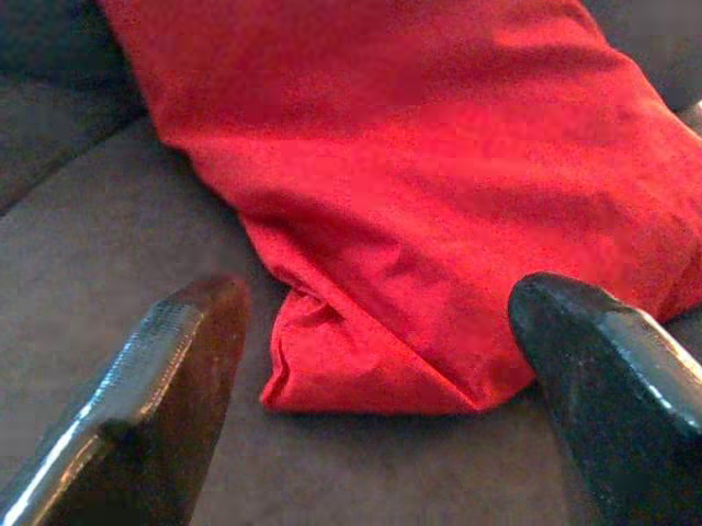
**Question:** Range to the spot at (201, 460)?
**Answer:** 2.9 inches.

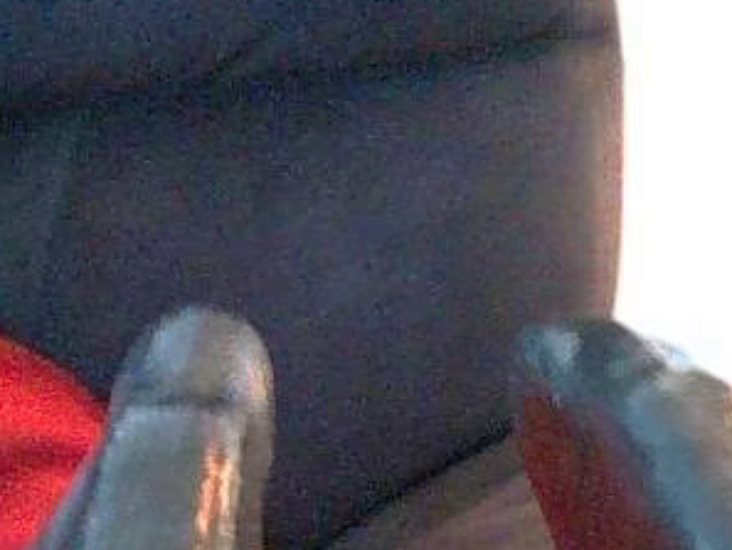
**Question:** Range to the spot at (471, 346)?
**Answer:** 19.2 inches.

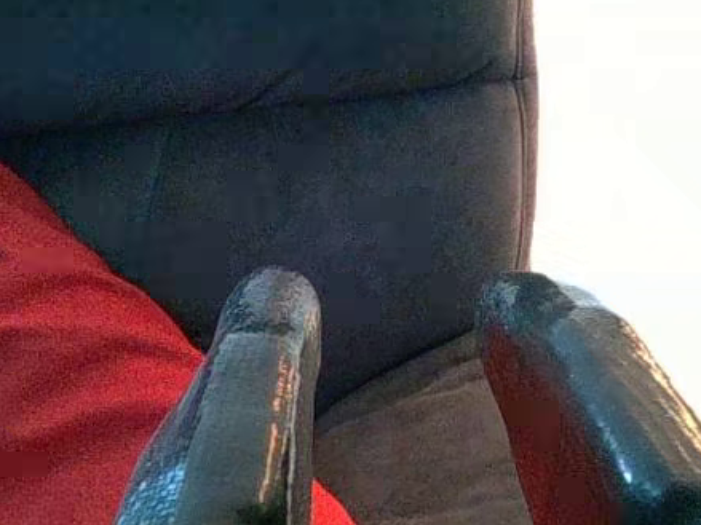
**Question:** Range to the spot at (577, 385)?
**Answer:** 2.6 inches.

